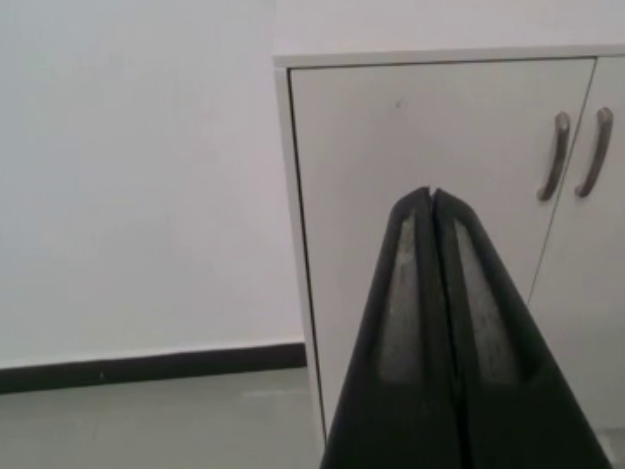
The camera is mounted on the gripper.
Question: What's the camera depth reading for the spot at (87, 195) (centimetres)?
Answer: 88.1 cm.

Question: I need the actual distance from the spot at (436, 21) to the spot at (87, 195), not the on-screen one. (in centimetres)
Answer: 60.6 cm.

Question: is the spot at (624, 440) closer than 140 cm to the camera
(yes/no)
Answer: Yes.

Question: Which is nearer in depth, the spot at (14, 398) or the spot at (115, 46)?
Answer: The spot at (115, 46).

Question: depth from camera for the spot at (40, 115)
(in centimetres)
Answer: 79.2 cm.

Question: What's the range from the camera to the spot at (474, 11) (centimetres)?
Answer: 48.5 cm.

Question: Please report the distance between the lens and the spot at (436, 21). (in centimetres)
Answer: 46.9 cm.

